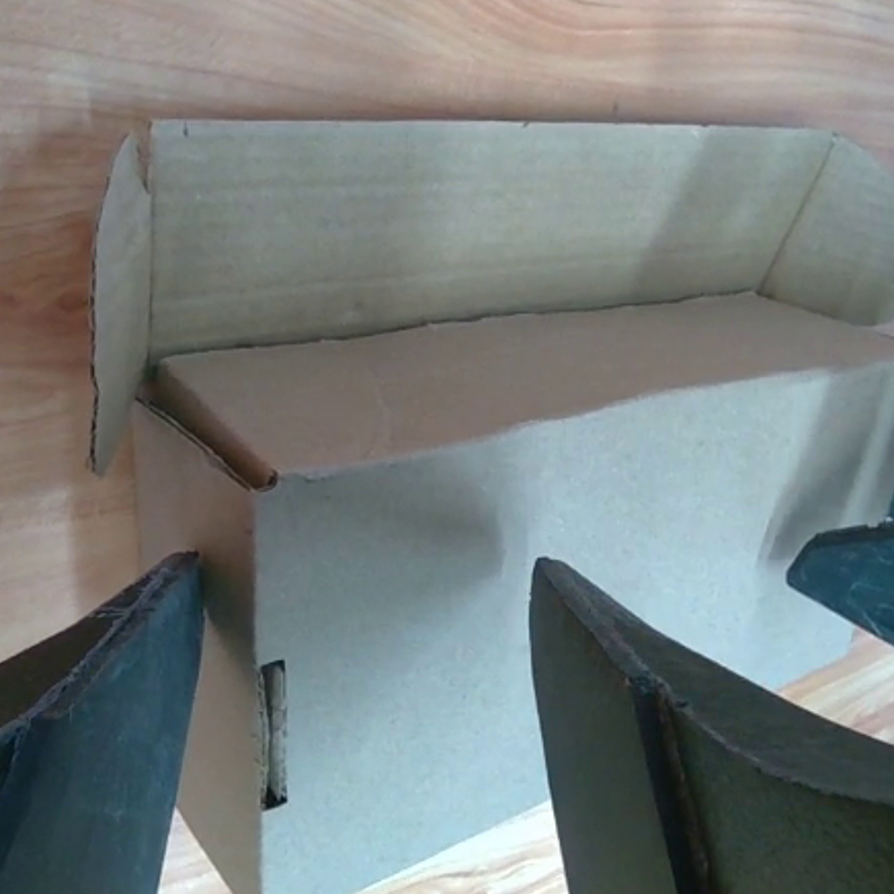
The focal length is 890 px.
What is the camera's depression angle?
48°

